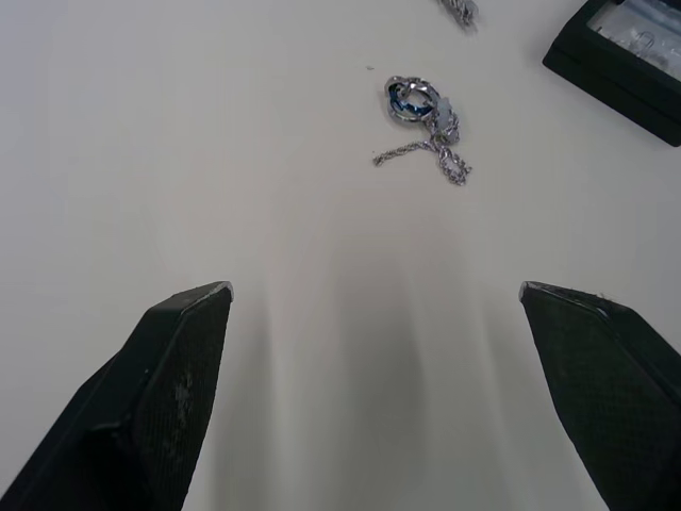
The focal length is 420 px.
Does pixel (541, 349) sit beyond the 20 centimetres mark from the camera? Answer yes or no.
no
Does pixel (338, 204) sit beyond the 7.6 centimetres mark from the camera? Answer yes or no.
yes
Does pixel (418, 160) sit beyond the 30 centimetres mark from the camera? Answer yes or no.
no
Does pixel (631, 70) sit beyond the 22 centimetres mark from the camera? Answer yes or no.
no
